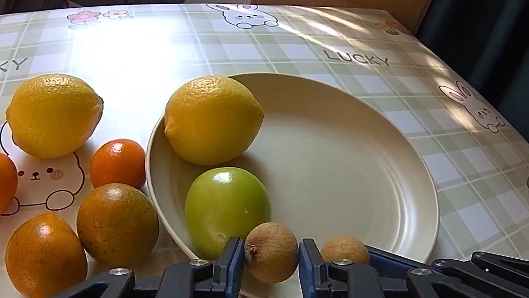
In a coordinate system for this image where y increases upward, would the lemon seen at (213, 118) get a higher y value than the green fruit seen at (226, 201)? yes
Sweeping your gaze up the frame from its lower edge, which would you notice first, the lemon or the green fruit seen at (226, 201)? the green fruit
